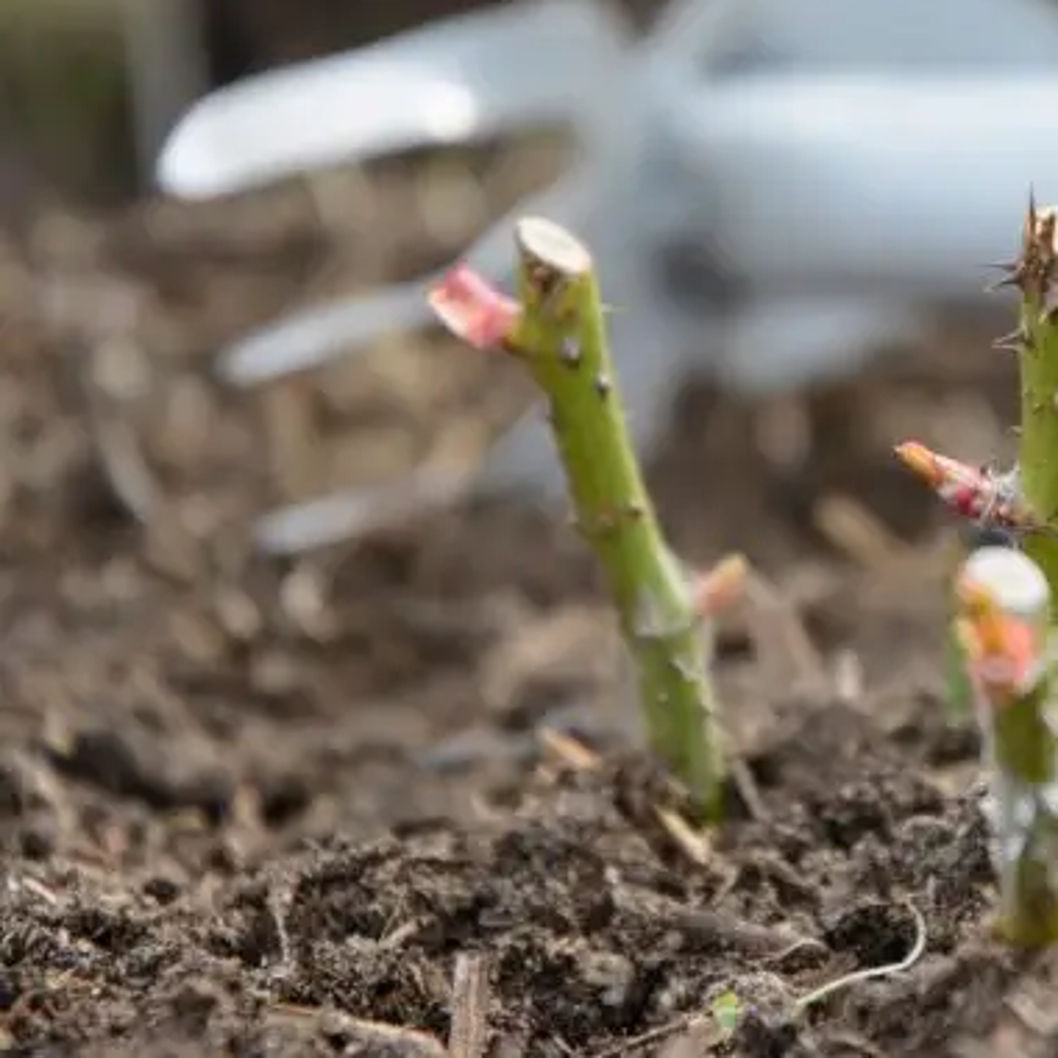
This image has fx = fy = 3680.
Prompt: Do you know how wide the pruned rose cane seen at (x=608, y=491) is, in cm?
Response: 1.0 centimeters.

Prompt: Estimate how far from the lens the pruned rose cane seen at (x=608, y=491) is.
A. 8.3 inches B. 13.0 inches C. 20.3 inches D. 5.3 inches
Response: C. 20.3 inches

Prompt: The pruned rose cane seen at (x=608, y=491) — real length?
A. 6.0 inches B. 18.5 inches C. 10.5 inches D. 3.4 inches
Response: D. 3.4 inches

